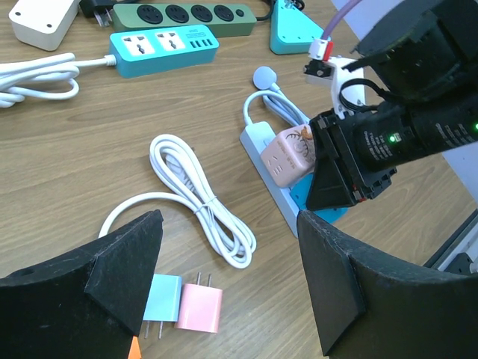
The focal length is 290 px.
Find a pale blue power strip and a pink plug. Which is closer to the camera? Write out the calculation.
Pale blue power strip: pixel (143, 52), depth ≈ 38.9 cm
Pink plug: pixel (287, 157), depth ≈ 34.8 cm
Depths: 34.8 < 38.9
Closer to the camera: pink plug
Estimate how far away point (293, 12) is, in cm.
58.6
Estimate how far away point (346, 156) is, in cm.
28.3
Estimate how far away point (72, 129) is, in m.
0.335
